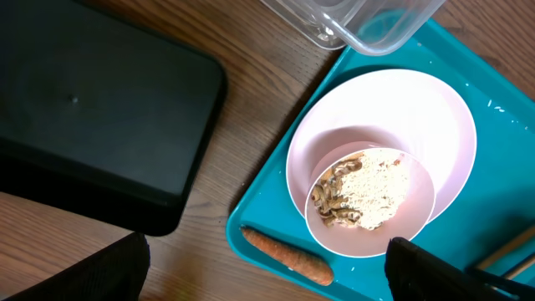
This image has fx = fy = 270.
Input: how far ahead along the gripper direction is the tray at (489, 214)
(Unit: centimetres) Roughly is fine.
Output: That'd be 18 cm.
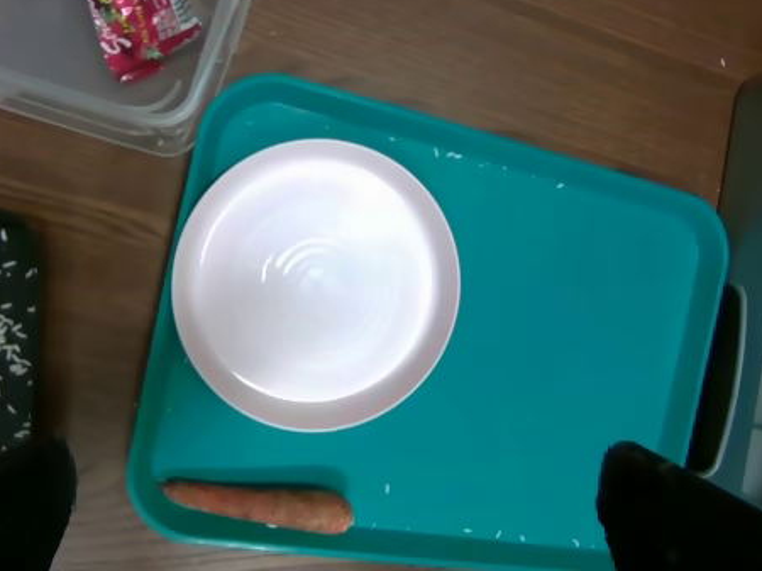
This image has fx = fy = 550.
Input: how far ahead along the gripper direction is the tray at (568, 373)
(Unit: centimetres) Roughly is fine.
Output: That'd be 27 cm.
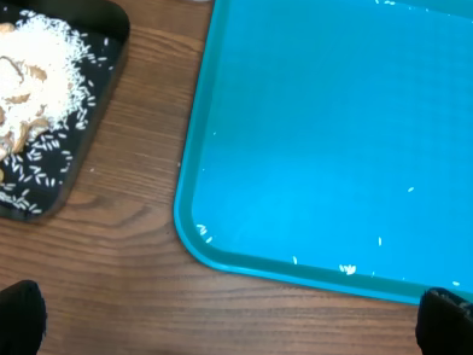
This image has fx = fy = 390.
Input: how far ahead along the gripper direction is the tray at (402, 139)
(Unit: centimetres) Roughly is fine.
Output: That'd be 26 cm.
